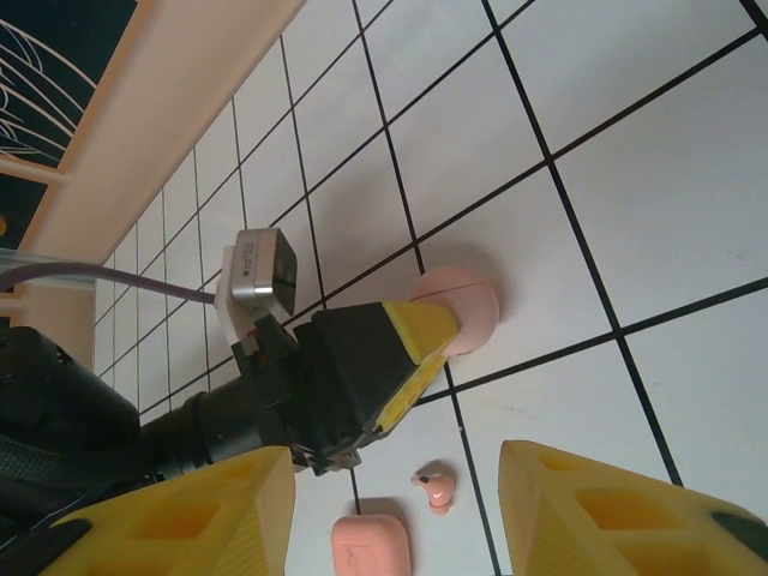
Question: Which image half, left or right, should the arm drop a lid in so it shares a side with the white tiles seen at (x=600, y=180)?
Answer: right

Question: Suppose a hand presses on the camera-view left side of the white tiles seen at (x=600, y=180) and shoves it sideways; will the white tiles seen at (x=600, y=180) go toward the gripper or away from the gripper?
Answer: away from the gripper

